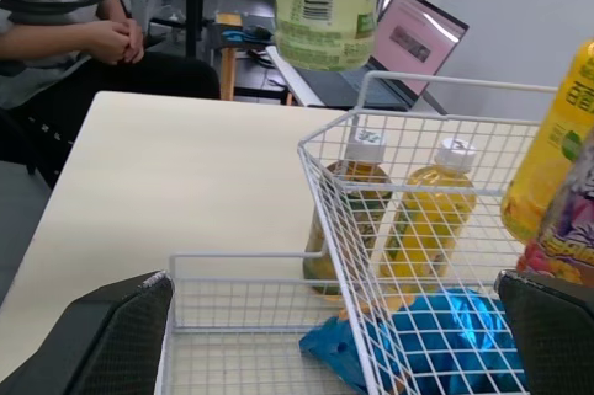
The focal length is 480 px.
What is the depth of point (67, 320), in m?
0.072
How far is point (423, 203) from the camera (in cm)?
38.3
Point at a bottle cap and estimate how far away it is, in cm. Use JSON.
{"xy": [456, 155], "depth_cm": 37.2}
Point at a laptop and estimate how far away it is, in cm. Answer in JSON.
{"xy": [418, 35], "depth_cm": 120.3}
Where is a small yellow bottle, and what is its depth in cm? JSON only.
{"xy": [317, 268], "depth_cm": 40.9}
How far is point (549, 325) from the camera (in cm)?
8.5
